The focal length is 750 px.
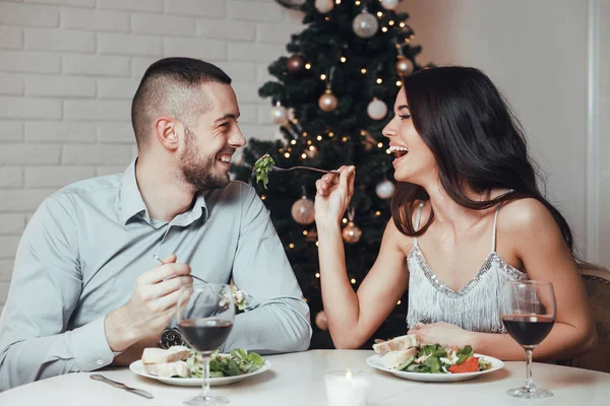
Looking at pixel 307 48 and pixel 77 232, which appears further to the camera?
pixel 307 48

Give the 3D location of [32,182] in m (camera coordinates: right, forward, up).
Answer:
(-1.29, 3.53, 0.10)

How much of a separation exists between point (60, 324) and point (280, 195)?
5.81ft

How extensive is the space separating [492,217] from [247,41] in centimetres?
224

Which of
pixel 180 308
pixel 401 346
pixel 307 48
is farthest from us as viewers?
pixel 307 48

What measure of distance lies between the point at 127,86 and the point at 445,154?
82.6 inches

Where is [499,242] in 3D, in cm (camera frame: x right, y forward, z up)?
(54, 206, -11)

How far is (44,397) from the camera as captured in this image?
1.36 meters

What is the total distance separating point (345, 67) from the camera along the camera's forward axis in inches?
138

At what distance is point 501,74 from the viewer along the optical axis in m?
4.43

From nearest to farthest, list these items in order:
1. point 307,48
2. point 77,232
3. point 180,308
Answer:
point 180,308
point 77,232
point 307,48

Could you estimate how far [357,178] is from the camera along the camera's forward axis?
3420mm

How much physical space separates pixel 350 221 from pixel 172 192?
4.65 ft

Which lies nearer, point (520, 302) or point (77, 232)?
point (520, 302)

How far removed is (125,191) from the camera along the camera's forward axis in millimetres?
2049

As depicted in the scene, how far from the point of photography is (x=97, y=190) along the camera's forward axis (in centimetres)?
208

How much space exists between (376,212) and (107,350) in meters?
2.05

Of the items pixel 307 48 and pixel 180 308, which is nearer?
pixel 180 308

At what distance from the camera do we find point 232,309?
1.26 m

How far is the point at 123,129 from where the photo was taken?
371 cm

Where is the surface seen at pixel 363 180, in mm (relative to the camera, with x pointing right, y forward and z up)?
(265, 3396, 104)

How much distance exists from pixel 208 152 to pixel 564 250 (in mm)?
1004

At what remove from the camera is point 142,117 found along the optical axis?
7.25 feet
